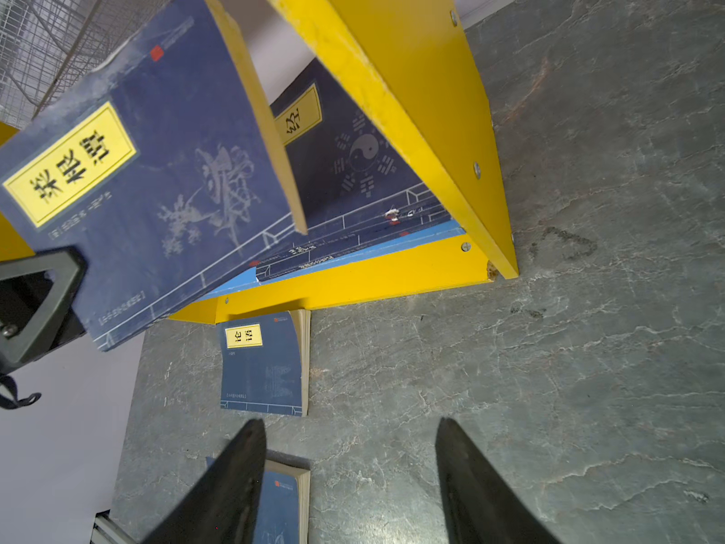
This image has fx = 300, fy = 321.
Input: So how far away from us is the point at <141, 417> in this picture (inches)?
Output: 25.3
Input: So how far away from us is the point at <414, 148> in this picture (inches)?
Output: 4.8
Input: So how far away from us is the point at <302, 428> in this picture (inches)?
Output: 15.9
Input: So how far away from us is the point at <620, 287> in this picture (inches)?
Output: 10.2
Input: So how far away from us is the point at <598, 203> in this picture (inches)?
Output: 11.0
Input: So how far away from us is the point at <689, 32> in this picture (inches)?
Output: 10.6
